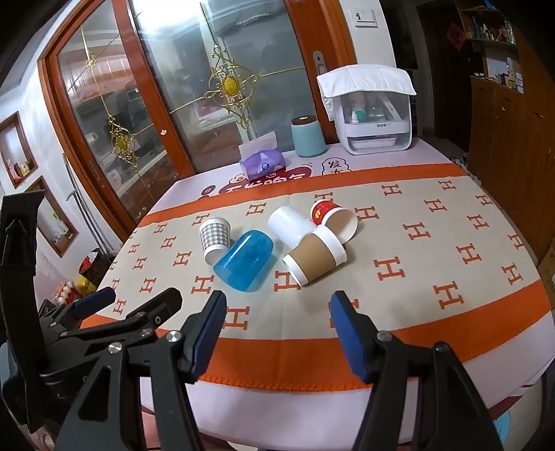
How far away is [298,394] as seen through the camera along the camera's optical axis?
0.708ft

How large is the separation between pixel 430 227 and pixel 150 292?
619 millimetres

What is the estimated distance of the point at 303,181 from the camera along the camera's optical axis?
1.907 ft

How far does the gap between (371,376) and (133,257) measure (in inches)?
26.96

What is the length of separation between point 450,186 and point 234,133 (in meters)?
0.81

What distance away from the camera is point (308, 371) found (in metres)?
0.24

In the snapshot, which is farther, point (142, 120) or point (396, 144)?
point (142, 120)

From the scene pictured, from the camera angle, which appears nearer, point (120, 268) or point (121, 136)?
point (120, 268)

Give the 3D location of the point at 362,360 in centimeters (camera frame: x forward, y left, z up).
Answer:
(7.0, -3.4, -4.8)

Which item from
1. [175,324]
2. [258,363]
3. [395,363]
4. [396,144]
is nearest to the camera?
[395,363]

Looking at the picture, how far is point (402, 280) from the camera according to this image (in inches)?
11.39

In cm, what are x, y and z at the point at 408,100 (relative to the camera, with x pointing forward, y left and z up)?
(46.4, -40.5, 43.2)

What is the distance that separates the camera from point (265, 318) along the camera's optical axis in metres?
0.31

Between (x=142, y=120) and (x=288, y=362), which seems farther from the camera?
(x=142, y=120)

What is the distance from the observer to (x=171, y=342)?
0.07 metres

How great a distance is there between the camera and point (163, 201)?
2.602 ft

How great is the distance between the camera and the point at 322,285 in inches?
12.96

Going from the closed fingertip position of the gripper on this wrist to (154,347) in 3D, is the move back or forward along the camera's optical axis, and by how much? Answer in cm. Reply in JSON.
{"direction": "back", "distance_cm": 6.2}

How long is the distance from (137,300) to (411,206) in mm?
665

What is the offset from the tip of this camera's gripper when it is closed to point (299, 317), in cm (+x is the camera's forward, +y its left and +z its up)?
(16.9, -3.1, -8.0)

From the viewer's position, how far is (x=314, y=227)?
0.36m

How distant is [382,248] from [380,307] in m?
0.12

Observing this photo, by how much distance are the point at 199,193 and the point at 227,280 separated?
477mm

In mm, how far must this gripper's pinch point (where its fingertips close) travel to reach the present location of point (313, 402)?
186

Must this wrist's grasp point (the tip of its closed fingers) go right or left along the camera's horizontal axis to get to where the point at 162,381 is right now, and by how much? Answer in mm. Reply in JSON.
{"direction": "left", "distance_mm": 40}

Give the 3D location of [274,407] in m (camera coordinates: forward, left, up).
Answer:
(0.207, 0.005, -0.215)

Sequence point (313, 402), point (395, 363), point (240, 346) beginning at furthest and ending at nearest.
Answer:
point (240, 346) → point (313, 402) → point (395, 363)
